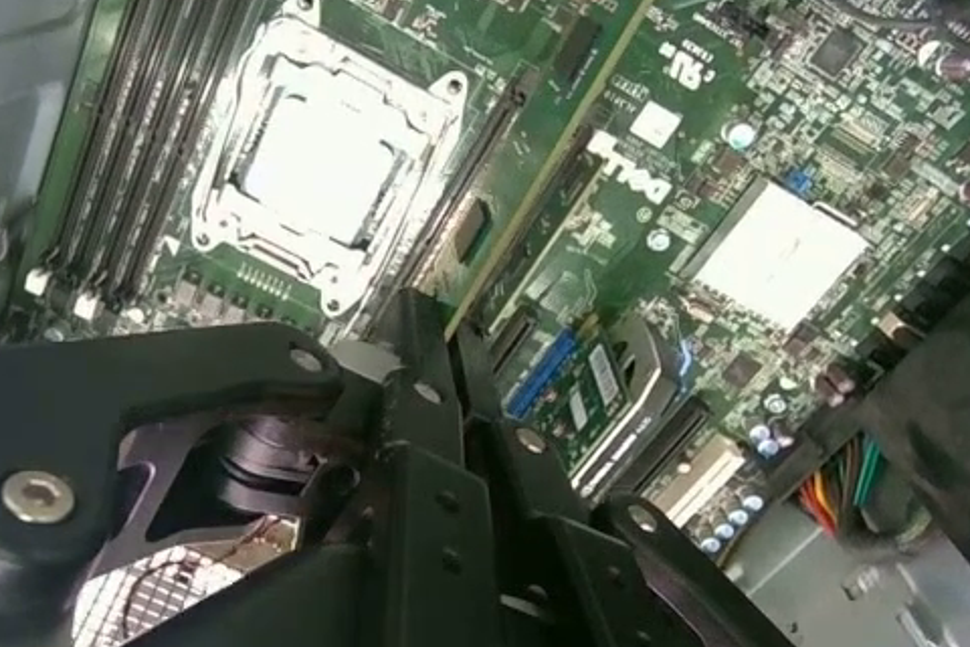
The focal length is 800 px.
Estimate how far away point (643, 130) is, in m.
0.27
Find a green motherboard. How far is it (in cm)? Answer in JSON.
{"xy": [645, 136], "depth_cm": 27.3}
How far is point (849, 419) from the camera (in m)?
0.30
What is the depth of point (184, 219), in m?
0.30
